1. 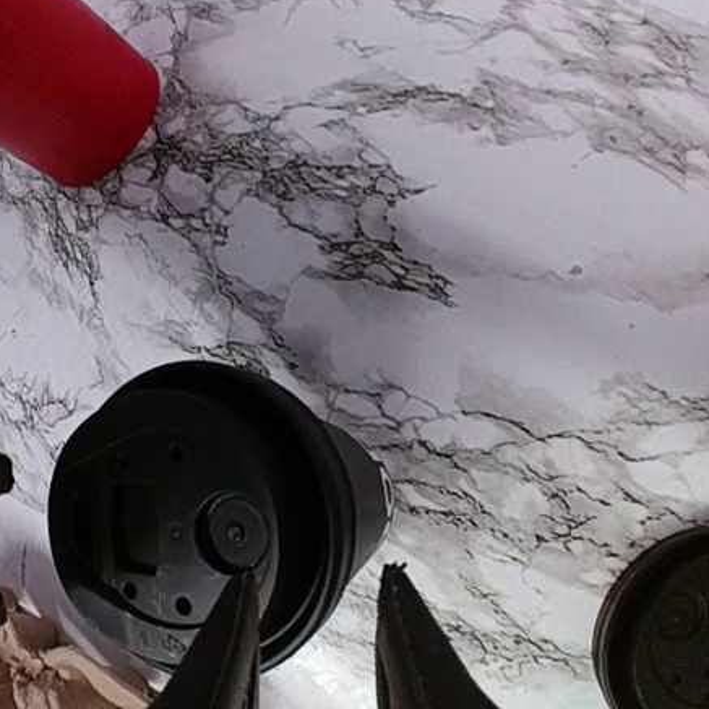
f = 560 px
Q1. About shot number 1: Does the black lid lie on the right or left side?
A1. right

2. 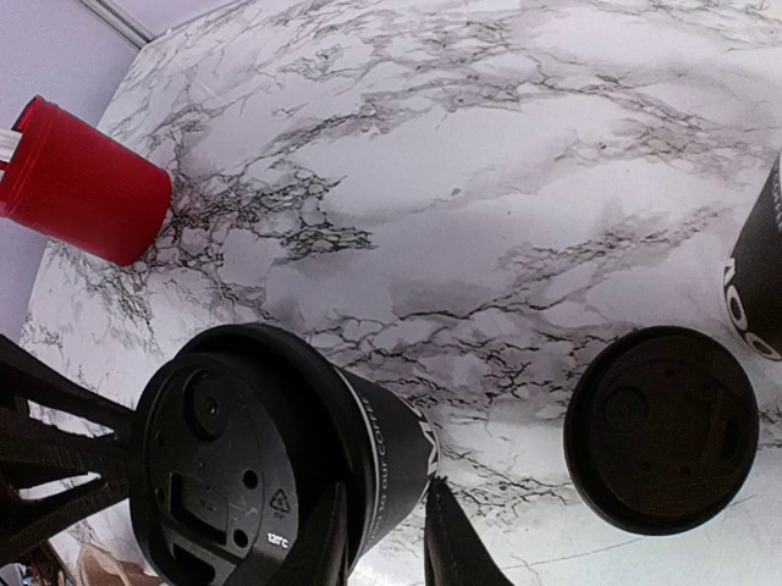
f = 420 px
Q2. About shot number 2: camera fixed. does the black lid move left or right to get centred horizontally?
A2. left

